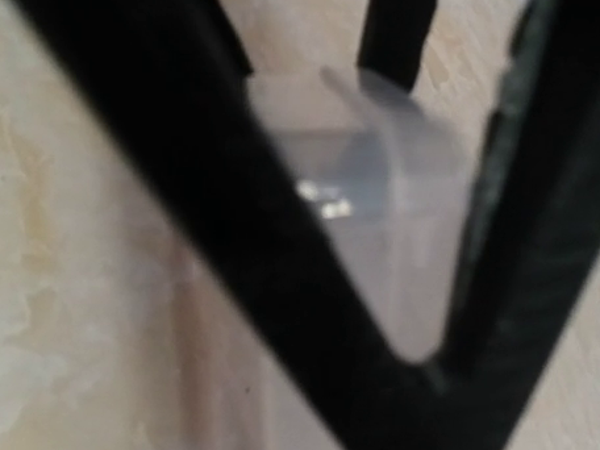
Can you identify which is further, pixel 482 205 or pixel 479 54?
pixel 479 54

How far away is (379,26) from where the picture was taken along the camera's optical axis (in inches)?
4.89

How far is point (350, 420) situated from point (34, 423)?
161 mm

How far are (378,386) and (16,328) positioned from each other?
16.9 centimetres

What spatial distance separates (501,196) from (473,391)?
0.065 ft

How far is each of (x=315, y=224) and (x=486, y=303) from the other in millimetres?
20

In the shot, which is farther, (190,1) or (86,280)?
(86,280)

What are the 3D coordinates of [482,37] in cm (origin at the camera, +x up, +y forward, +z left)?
(14.8, 50.8, -14.3)

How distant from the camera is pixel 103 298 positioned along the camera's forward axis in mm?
225

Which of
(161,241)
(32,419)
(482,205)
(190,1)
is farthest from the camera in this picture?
(161,241)

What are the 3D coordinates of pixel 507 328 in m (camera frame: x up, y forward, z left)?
(-0.010, 0.061, -0.019)

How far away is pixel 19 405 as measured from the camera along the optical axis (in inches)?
7.58

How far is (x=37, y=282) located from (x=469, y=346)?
179 millimetres

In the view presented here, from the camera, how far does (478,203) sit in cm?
6.4

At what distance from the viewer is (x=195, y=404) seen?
0.765ft

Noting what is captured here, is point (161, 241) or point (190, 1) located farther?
point (161, 241)

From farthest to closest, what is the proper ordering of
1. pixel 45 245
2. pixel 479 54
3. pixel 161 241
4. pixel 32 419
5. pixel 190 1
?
pixel 479 54
pixel 161 241
pixel 45 245
pixel 32 419
pixel 190 1

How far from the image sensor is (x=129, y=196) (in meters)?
0.246

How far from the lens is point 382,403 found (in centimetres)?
6.4

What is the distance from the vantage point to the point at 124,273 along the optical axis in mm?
233

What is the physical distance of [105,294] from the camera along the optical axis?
22.6cm

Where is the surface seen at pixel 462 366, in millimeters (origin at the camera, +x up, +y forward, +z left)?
(-14, 64, -16)
